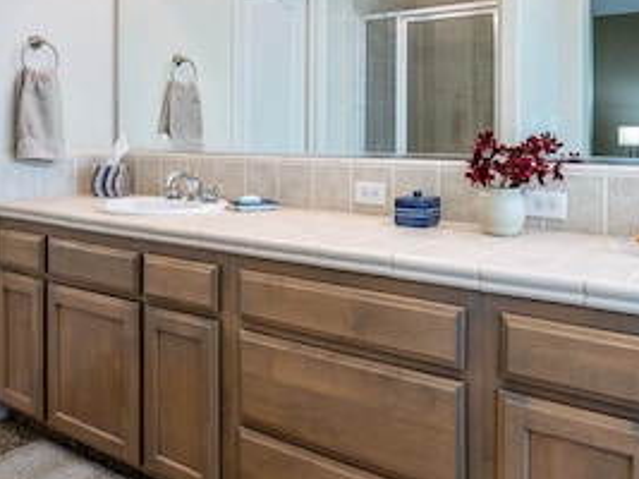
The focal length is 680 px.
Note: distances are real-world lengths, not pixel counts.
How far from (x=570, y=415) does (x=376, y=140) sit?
46.8 inches

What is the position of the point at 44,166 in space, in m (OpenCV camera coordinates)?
(-1.08, -0.30, 2.69)

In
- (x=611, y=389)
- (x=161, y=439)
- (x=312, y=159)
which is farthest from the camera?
(x=312, y=159)

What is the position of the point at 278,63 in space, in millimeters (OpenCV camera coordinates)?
(-151, -672, 2495)

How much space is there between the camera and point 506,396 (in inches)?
52.8

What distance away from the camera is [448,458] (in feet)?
4.69

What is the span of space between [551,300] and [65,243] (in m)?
1.58

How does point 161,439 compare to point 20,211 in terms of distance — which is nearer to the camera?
point 161,439

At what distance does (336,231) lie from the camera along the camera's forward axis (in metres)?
1.84

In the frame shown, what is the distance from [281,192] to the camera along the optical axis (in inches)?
96.2

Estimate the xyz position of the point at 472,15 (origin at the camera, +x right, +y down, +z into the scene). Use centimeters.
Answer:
(46, -68, 195)

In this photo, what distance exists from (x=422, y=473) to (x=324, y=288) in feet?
1.43

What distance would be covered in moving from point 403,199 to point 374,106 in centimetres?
46

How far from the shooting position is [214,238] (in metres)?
1.78

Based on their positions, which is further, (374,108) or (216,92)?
(216,92)

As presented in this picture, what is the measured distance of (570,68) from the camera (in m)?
1.80

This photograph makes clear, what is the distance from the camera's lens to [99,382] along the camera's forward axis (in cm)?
217

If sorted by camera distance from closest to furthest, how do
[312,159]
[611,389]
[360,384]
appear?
[611,389]
[360,384]
[312,159]

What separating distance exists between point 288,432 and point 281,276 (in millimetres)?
370

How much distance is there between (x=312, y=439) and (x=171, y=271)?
1.95ft

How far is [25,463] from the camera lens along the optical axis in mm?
2372

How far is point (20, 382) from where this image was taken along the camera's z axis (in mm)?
2499
